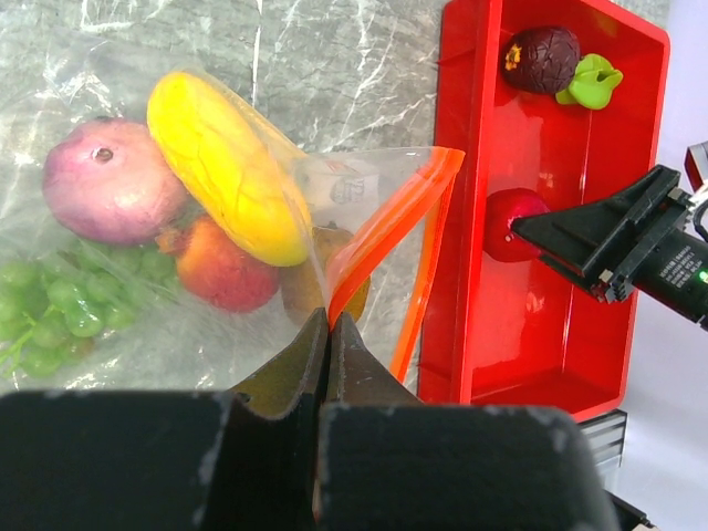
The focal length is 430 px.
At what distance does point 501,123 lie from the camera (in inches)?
18.06

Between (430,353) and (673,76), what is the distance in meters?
0.596

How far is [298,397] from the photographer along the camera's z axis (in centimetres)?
7.5

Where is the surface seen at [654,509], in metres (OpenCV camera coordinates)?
(0.476, 0.380, 0.675)

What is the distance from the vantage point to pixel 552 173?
51.5 centimetres

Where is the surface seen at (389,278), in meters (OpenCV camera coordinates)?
(0.036, 0.009, 0.413)

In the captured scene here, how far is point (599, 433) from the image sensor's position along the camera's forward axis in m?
0.670

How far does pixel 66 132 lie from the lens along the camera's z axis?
0.873ft

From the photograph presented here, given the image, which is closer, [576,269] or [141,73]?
[141,73]

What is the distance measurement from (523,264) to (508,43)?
0.787 ft

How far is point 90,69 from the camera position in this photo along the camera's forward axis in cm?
26.8

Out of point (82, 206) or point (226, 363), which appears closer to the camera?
point (82, 206)

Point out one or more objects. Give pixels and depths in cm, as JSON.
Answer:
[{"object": "red tray", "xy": [487, 321], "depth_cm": 49.2}]

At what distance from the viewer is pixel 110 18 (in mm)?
270

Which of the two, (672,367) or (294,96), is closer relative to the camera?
(294,96)

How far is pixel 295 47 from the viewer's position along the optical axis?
33.5 centimetres

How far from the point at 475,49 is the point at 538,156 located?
0.620 feet

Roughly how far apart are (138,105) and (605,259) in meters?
0.363
